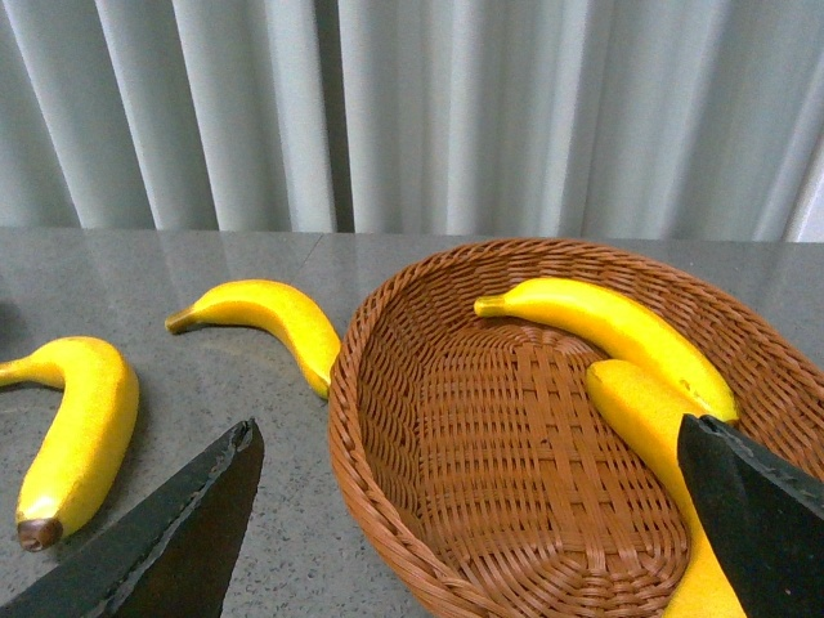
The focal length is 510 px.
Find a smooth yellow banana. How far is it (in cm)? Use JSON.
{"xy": [587, 309], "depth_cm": 36.5}
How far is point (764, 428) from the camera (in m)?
0.274
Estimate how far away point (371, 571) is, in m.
0.240
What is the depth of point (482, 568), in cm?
22.8
